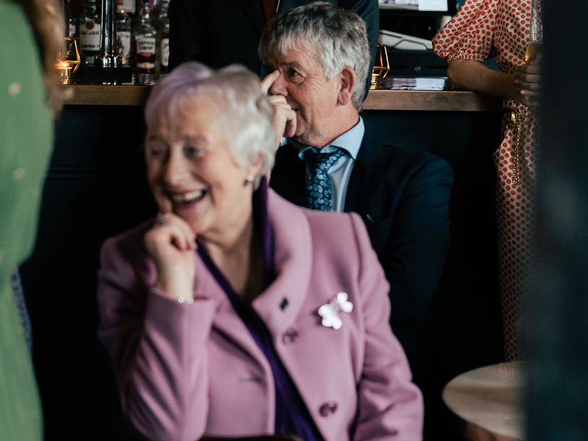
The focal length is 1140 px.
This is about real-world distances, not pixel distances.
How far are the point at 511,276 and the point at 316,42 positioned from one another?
0.91 metres

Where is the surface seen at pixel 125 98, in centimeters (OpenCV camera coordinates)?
(-43, -31, 286)

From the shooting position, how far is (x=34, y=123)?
1303mm

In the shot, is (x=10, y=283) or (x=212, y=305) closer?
(x=10, y=283)

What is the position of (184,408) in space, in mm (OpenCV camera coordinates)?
(-160, 273, 1676)

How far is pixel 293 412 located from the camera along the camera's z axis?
5.75 ft

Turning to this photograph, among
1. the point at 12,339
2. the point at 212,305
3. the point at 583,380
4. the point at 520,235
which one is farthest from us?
the point at 520,235

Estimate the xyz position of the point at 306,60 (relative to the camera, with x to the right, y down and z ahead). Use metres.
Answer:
(0.03, -0.34, 2.39)

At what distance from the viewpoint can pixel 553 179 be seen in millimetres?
457

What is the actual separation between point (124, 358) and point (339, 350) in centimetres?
34

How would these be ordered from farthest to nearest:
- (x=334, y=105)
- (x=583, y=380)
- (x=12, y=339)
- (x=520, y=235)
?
(x=520, y=235) → (x=334, y=105) → (x=12, y=339) → (x=583, y=380)

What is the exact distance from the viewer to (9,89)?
49.3 inches

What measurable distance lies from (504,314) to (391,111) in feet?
1.97

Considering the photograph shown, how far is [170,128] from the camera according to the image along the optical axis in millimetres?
1752

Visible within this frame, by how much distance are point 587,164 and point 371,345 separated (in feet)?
4.55

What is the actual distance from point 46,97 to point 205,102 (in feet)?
1.33

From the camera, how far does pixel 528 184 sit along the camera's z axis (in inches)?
114

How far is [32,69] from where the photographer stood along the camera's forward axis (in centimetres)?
130

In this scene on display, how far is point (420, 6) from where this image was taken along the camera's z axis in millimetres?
5205

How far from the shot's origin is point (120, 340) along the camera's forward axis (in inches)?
71.3

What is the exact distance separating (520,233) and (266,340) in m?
1.30

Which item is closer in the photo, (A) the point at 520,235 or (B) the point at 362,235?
(B) the point at 362,235

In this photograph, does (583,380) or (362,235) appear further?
(362,235)
